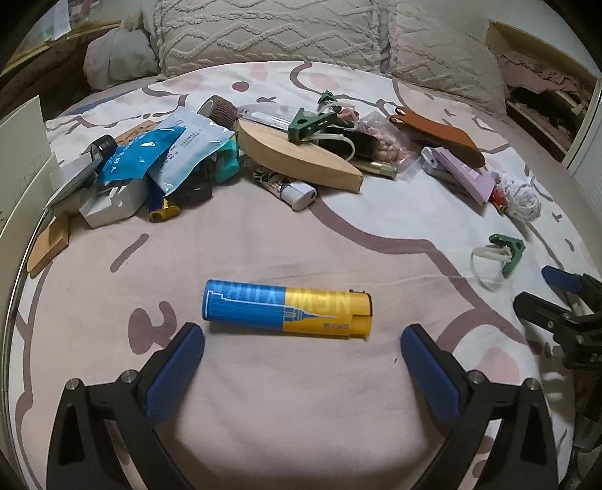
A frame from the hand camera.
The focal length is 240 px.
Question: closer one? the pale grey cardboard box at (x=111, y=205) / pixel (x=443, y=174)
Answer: the pale grey cardboard box at (x=111, y=205)

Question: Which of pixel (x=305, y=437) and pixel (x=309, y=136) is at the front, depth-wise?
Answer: pixel (x=305, y=437)

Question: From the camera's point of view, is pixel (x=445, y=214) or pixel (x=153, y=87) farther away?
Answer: pixel (x=153, y=87)

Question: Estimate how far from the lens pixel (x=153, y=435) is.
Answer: roughly 3.8 cm

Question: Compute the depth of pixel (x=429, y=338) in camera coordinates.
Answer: roughly 8.5 cm

